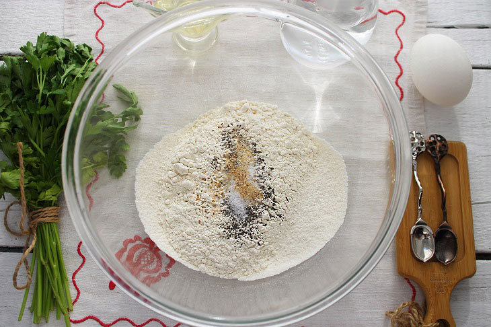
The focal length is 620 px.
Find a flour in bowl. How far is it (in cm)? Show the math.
Location: (242, 191)
Opposite edges: (137, 197), (347, 187)
Apparent span = sqrt((347 - 137)^2 + (197 - 187)^2) = 210 px
Physical span: about 16.5 cm
Depth = focal length * physical span / apparent span = 620 * 16.5 / 210 = 48.7 cm
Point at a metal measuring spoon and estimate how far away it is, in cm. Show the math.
Location: (420, 226)
Opposite edges: (414, 130), (424, 261)
Apparent span = sqrt((424 - 414)^2 + (261 - 130)^2) = 131 px
Physical span: about 10.7 cm
Depth = focal length * physical span / apparent span = 620 * 10.7 / 131 = 50.6 cm
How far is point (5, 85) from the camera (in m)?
0.498
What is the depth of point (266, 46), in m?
0.513
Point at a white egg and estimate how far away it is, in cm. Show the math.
Location: (440, 69)
Opposite edges: (424, 35), (457, 103)
Apparent span = sqrt((457 - 424)^2 + (103 - 35)^2) = 76 px
Physical span: about 6.1 cm
Depth = focal length * physical span / apparent span = 620 * 6.1 / 76 = 49.8 cm
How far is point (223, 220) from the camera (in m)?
0.485
